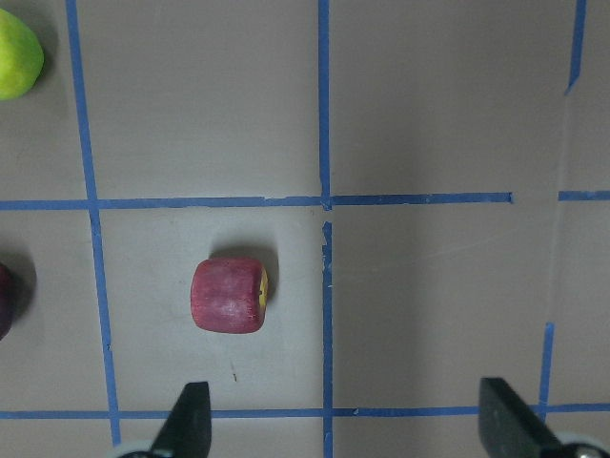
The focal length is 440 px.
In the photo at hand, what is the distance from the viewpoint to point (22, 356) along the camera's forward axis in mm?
489

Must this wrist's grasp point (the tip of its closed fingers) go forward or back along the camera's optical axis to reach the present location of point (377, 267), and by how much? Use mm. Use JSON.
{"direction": "forward", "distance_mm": 308}

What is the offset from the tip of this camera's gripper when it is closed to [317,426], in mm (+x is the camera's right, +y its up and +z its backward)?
(-1, -164, -342)

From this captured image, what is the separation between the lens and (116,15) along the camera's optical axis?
1.398 ft

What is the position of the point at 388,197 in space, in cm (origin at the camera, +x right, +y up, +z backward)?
(8.3, 3.5, -45.5)

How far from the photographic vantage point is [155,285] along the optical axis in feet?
1.554

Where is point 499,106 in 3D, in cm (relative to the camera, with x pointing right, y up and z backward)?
(19.1, 12.3, -43.8)

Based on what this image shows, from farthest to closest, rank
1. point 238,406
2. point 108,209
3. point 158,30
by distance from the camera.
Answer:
point 238,406 > point 108,209 > point 158,30

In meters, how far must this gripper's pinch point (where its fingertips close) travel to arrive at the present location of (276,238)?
0.311

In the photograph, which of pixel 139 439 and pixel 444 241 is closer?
pixel 444 241

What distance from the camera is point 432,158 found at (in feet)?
1.469

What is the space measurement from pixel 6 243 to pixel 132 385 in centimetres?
20.4

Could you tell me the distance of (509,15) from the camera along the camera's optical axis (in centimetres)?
42.3

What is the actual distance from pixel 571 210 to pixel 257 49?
0.358 meters

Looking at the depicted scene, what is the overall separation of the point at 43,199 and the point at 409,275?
0.390m

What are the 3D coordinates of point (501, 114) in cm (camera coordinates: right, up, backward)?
(19.3, 11.6, -43.9)

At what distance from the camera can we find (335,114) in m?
0.441

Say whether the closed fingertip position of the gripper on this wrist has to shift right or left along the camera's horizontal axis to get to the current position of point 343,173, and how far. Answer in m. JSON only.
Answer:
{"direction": "right", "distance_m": 0.024}

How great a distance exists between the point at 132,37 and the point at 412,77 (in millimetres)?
276

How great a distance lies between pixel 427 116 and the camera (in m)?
0.440

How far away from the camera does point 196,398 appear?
0.133 m

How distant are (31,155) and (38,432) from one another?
0.315m

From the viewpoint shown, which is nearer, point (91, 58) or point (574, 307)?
point (91, 58)

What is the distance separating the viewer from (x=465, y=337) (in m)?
0.481

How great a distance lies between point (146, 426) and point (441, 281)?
36.9cm

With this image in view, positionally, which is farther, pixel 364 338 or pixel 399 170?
pixel 364 338

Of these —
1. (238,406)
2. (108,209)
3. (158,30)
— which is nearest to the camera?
(158,30)
